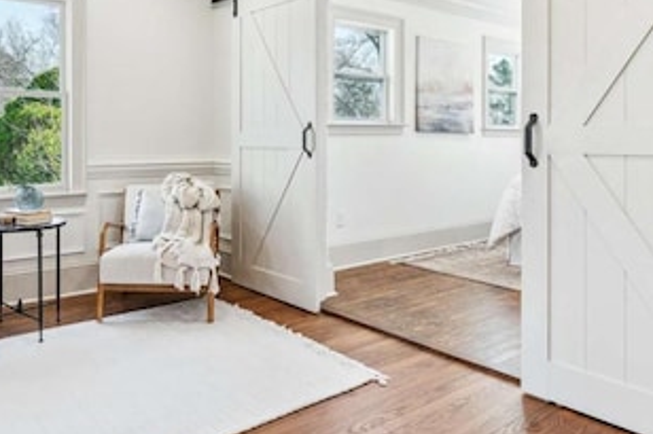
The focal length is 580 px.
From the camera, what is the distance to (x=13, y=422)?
2.32 metres

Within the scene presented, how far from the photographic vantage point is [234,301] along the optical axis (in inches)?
165

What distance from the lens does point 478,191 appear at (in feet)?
21.4

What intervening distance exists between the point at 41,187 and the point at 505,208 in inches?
147

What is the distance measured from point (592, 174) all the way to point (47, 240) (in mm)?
3386

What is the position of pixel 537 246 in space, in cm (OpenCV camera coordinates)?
(92, 12, 279)

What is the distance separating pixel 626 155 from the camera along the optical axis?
97.7 inches

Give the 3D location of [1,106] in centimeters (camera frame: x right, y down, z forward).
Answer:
(-228, -77, 375)

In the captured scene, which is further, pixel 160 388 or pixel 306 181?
pixel 306 181

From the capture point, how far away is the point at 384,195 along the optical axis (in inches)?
219

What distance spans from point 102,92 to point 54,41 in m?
0.50

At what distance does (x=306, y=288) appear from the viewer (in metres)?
4.04

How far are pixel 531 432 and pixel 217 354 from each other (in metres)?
1.53

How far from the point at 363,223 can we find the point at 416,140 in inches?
41.1

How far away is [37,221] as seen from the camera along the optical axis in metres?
3.32

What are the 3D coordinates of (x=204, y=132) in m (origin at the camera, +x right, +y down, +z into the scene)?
(-1.06, -0.73, 4.83)

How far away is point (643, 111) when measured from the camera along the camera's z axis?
7.94ft

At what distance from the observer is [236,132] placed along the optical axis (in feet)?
15.0

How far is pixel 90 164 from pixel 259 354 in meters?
2.03

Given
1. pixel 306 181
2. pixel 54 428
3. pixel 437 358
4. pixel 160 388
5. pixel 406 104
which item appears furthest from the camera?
pixel 406 104

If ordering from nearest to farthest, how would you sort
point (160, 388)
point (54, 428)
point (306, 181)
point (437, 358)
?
1. point (54, 428)
2. point (160, 388)
3. point (437, 358)
4. point (306, 181)

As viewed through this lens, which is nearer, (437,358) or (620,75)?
(620,75)

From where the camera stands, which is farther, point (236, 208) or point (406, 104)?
point (406, 104)
